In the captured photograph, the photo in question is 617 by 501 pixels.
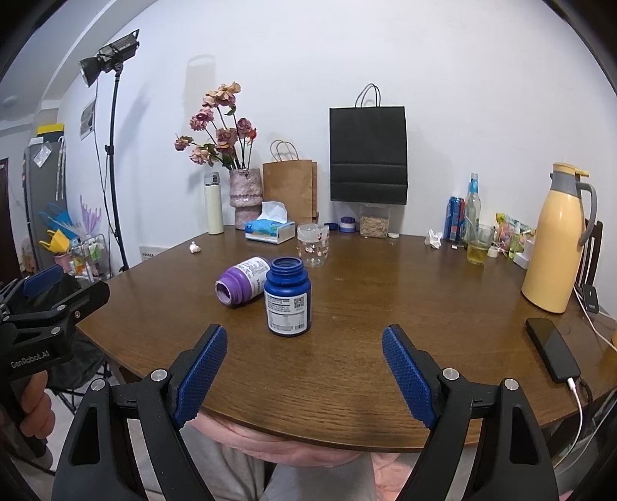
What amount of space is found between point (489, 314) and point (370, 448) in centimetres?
33.4

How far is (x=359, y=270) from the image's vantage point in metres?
0.528

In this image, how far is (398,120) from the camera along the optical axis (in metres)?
0.592

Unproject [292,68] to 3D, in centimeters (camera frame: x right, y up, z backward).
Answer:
(-4.7, 77.2, -71.1)

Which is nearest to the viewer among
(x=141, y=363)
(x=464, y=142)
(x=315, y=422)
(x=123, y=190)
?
(x=315, y=422)

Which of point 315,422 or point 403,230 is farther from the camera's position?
point 403,230

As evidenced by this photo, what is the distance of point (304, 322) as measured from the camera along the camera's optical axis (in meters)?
0.314

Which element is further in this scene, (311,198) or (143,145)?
(143,145)

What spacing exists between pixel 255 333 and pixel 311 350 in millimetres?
86

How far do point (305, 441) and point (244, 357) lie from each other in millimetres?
133

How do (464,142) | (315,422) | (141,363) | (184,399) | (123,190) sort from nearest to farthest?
(184,399) → (315,422) → (141,363) → (464,142) → (123,190)

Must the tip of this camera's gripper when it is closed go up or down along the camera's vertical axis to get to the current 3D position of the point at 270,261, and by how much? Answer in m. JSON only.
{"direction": "up", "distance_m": 0.039}

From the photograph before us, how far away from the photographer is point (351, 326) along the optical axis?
0.333 metres

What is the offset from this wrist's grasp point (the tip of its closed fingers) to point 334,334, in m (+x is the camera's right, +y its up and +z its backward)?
(0.040, -0.064, -0.188)

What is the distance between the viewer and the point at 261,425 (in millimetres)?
180

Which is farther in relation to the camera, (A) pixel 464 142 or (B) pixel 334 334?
(A) pixel 464 142

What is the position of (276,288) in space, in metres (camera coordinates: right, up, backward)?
(-0.035, -0.033, -0.294)

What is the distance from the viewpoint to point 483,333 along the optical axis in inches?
11.10

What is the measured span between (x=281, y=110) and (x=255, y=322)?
82.5 cm

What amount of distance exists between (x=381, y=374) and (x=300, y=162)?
75.9 cm

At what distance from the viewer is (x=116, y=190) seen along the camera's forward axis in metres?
1.192

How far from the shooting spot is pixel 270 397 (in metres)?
0.215

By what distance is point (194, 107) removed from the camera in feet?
2.864

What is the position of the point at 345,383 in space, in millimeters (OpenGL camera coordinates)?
(44, -133, -232)

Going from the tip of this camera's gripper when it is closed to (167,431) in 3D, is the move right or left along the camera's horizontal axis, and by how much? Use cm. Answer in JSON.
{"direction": "left", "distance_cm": 4.1}

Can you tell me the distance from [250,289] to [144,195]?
1.224m

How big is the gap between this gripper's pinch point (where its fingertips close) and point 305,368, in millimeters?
155
